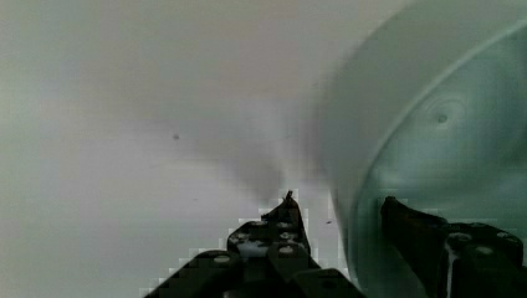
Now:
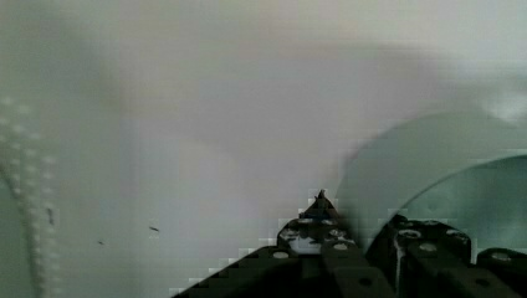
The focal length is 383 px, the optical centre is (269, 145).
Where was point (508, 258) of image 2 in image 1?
on the gripper
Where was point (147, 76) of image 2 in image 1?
out of view
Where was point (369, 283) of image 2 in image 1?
on the gripper
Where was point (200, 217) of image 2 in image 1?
out of view
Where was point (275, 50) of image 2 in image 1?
out of view
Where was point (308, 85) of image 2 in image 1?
out of view
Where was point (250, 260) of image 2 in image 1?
on the gripper
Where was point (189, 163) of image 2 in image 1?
out of view
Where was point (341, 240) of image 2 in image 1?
on the gripper
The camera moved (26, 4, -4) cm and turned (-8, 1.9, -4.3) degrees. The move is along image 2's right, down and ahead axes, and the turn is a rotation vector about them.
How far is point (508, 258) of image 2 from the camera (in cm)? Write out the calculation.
Same point in image 1: it moves with the camera, so can't triangulate
Estimated depth: about 10.8 cm
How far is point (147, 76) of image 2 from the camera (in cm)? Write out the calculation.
Same point in image 1: out of view, so can't triangulate
Estimated depth: about 20.1 cm
